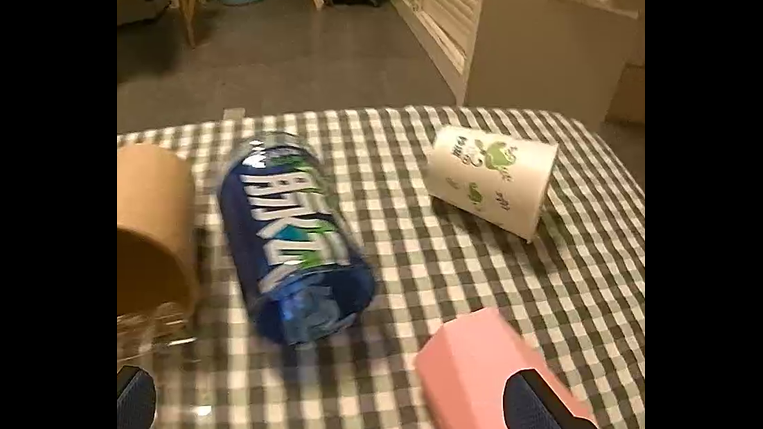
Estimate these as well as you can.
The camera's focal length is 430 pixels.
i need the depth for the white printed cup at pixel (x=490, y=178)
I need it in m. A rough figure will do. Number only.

0.3

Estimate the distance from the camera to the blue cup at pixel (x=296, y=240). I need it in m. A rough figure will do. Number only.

0.2

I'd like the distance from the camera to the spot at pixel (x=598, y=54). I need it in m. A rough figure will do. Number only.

1.3

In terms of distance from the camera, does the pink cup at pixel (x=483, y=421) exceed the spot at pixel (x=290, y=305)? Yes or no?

no

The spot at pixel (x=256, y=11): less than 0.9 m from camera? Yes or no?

no

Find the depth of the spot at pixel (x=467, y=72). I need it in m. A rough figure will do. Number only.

1.3

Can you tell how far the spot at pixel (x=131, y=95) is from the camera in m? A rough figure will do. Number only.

1.4

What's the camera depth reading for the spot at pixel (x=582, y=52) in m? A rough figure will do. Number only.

1.3

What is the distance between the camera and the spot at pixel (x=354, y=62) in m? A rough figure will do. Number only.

1.7

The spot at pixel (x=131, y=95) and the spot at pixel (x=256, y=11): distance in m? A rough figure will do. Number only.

1.0

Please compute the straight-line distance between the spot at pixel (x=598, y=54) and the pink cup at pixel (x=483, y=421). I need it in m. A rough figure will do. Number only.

1.5

